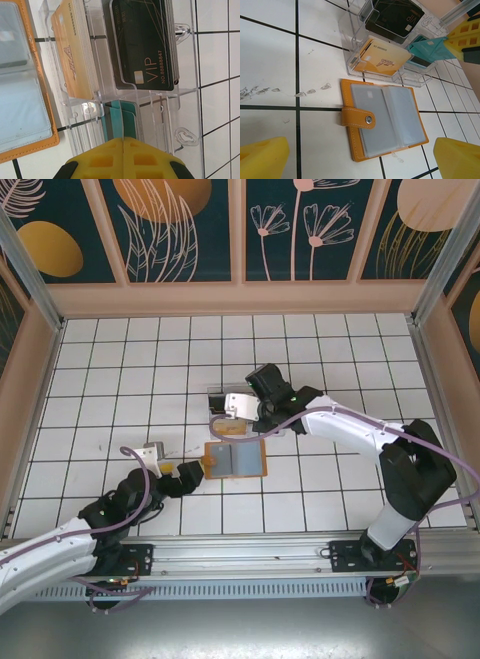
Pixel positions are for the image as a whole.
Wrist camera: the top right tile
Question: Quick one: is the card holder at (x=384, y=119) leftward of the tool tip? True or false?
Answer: False.

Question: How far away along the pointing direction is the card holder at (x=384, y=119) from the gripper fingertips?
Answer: Around 3.8 in.

